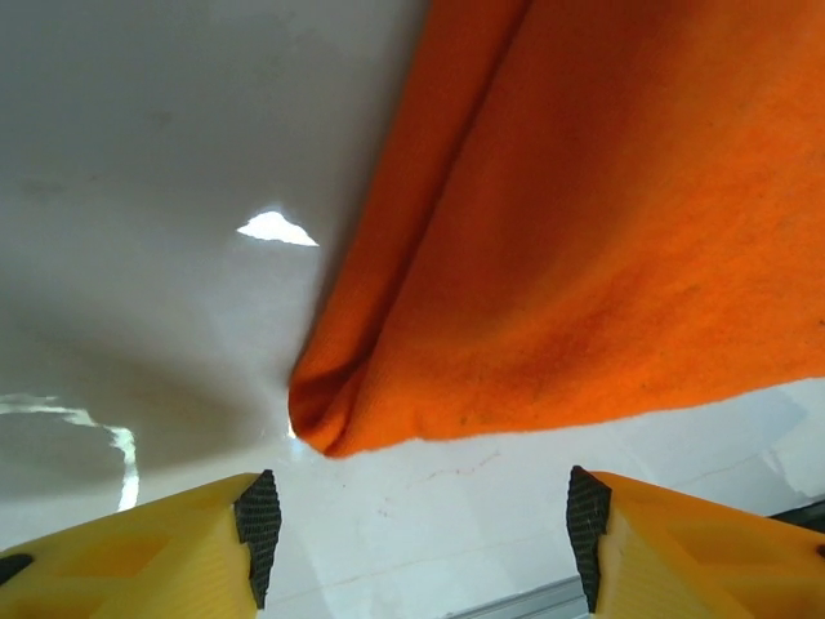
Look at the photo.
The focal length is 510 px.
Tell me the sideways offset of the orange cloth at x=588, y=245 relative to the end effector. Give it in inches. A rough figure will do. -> Right 1 in
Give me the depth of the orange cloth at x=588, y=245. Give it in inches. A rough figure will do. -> ~3 in
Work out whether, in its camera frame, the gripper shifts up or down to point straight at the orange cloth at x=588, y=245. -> Up
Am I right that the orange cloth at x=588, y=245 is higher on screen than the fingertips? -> Yes
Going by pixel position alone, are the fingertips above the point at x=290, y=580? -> Yes
